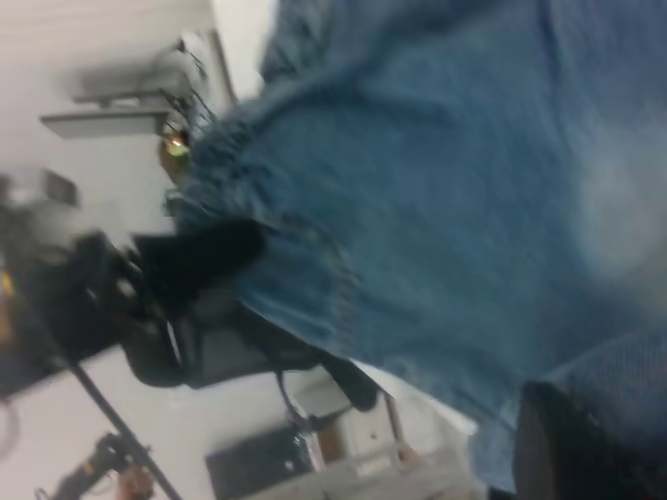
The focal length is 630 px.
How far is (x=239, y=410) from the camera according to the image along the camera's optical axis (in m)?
2.989

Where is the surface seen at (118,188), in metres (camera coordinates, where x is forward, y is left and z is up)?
(2.588, 0.850, 0.274)

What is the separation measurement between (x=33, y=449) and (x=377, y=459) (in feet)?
4.548

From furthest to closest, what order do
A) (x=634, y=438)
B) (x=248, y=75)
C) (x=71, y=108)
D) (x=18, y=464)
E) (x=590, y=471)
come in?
(x=18, y=464) > (x=71, y=108) > (x=248, y=75) > (x=634, y=438) > (x=590, y=471)

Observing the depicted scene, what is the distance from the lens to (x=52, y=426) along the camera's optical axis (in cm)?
234.9

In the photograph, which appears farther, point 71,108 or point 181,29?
point 71,108

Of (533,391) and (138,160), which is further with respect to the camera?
(138,160)

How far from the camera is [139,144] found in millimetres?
2558

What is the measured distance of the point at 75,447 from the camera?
240.0 centimetres

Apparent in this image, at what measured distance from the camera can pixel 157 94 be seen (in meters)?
1.959

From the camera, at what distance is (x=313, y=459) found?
3004 mm

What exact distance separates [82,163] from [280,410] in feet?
4.762

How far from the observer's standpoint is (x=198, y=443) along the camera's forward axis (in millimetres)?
2934

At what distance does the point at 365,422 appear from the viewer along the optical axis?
3.073m

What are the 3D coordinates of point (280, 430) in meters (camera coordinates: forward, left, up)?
(3.082, 0.228, -0.852)

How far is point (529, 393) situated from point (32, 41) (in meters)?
0.901

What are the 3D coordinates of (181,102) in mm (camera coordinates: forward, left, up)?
(2092, 479, 502)

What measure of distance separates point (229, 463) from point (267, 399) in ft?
1.110

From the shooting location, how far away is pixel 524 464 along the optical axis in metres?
0.115

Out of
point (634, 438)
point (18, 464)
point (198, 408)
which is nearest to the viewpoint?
point (634, 438)

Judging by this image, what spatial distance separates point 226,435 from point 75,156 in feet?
4.662

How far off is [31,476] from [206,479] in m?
0.848
